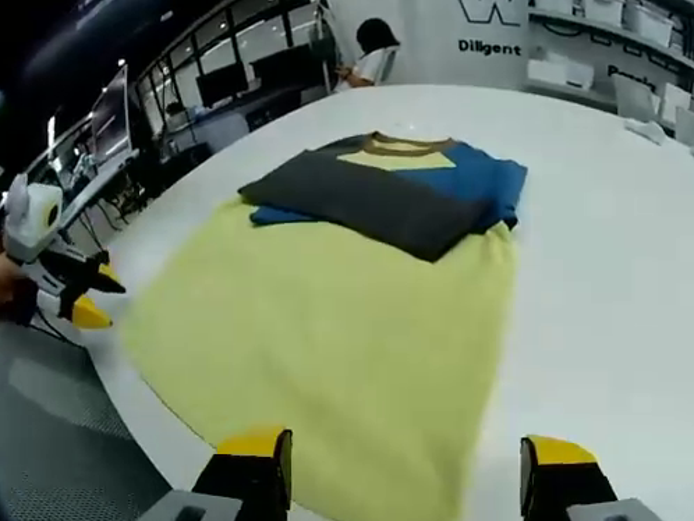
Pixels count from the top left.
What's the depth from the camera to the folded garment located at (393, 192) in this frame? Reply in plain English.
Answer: 0.303 m, roughly.
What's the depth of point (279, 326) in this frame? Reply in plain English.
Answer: 0.205 m, roughly.
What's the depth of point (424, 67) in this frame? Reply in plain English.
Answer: 2.204 m, roughly.
